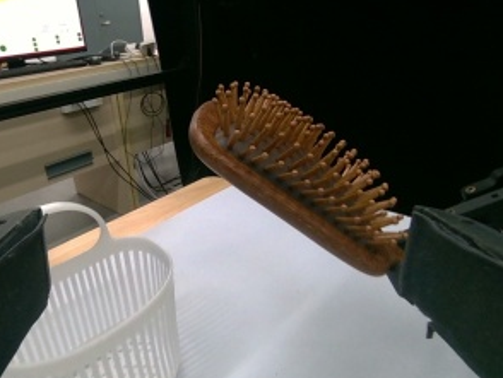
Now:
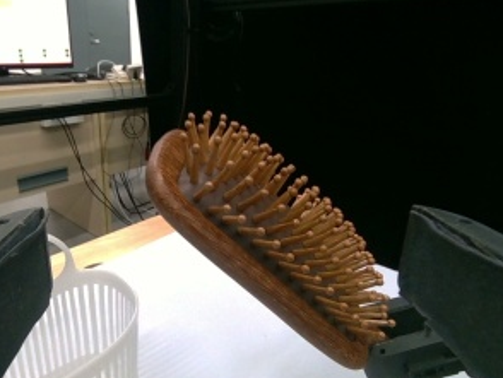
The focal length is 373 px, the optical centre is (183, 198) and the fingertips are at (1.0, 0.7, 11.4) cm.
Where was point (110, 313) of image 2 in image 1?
[146, 275]
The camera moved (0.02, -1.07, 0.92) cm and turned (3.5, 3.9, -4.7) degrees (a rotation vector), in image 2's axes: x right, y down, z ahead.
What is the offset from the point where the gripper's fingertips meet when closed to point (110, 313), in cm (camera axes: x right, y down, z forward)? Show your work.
In image 1: (146, 275)
Lens distortion: small
Corrected for the turn = (146, 275) rotated by (-3.5, -3.9, 4.7) degrees = (112, 296)
Parallax in y = 296 - 313 = -17 px
Pixels from centre = 296 - 198 = 98 px
Depth = (focal length × move down - pixels from centre × move ahead) / parallax = (373 × (-1.07) - 98 × 0.92) / (-17) = (-399.11 - 90.16) / (-17) = -489.27 / (-17) = 28.8 cm
Right of the camera = (x - centre x) × depth / focal length = (110 - 183) × 28.8 / 373 = -5.6 cm
Down from the camera = (y - centre y) × depth / focal length = (313 - 198) × 28.8 / 373 = 8.9 cm
From the fingertips = (right, down, depth) - fingertips = (-5.6, 8.9, 28.8) - (1.0, 0.7, 11.4) = (-6.6, 8.2, 17.4) cm
Between the fingers? no
